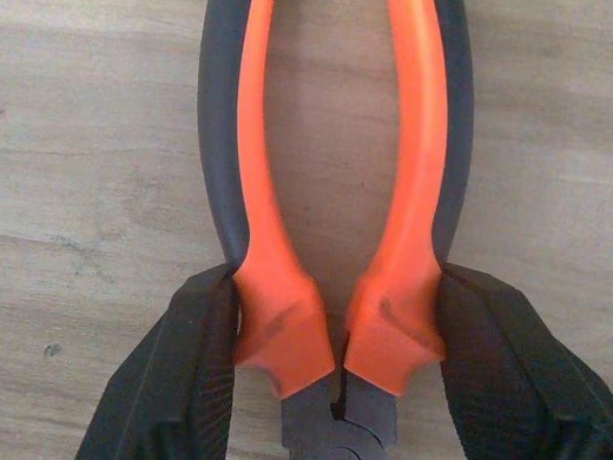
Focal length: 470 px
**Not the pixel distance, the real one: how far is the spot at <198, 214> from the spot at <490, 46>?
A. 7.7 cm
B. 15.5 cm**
A

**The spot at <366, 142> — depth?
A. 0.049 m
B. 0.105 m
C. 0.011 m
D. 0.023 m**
B

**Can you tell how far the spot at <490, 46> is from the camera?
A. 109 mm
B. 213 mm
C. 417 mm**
A

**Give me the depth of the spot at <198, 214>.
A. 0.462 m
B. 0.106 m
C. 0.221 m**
B

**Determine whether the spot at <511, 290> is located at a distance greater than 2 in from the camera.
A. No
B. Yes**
B

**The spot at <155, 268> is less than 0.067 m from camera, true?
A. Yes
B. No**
B

